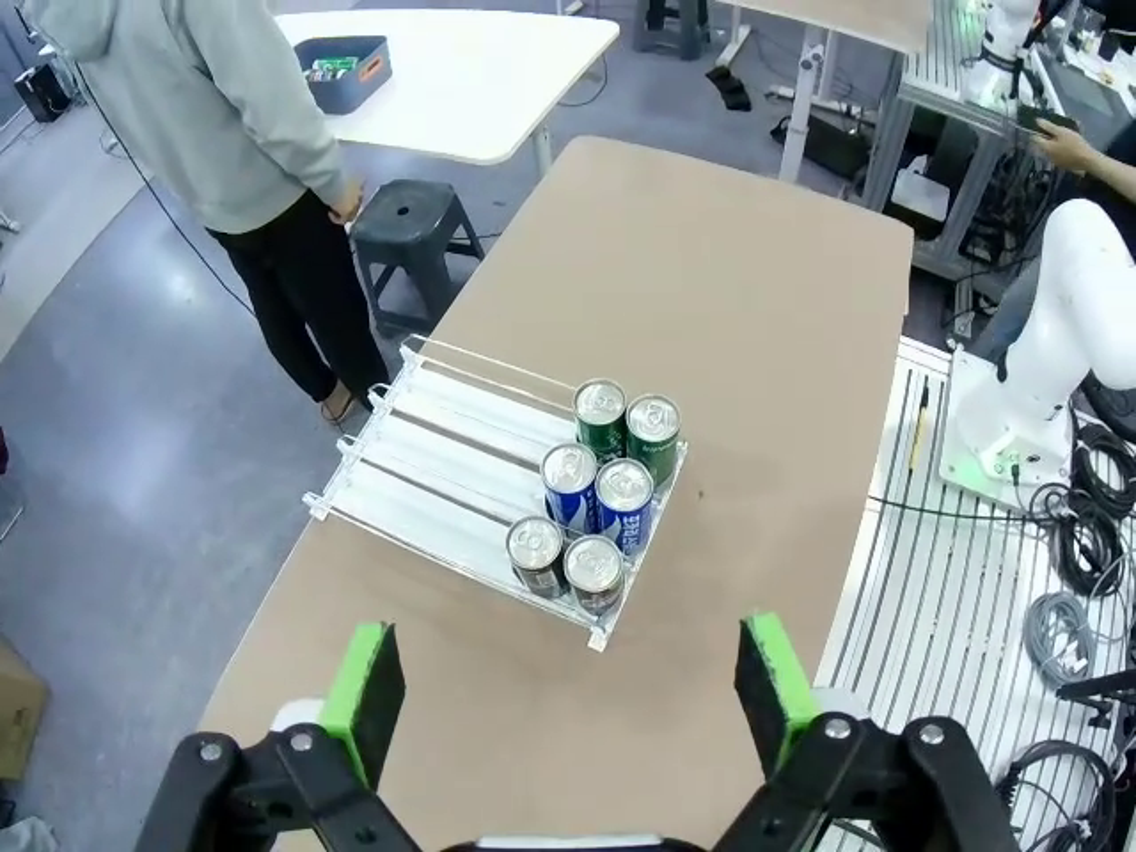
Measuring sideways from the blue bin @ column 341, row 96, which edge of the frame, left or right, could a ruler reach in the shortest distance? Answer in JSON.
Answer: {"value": "left"}
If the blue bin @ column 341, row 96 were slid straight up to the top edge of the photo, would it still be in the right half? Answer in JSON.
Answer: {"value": "no"}
